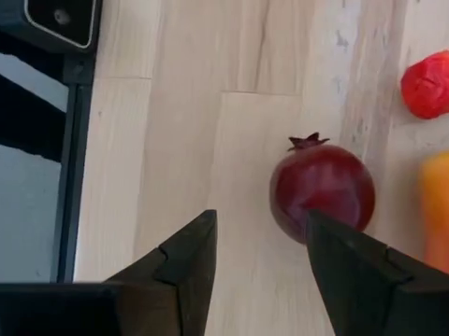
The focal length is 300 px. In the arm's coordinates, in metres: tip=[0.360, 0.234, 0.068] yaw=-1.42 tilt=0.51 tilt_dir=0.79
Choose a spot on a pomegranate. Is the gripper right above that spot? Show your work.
Pomegranate: at (321, 180)
Where the gripper would land: (273, 215)
Offset right in the image ≈ 0.020 m
Offset up in the image ≈ 0.015 m
Image right, in the arm's axes = (cos(yaw), sin(yaw)) = (cos(-1.42), sin(-1.42)) = (0.150, -0.989)
Image up, in the arm's axes = (-sin(yaw), cos(yaw)) = (0.989, 0.150)
Move = offset right × image right + offset up × image up = 0.020 × (0.150, -0.989) + 0.015 × (0.989, 0.150) = (0.018, -0.018) m
Goal = tip + move = (0.360, 0.234) + (0.018, -0.018) = (0.378, 0.216) m
Length of the move = √(0.018² + (-0.018)²) = 0.025 m
Lined up (within 0.02 m)? 0.025 ≥ 0.02, so no
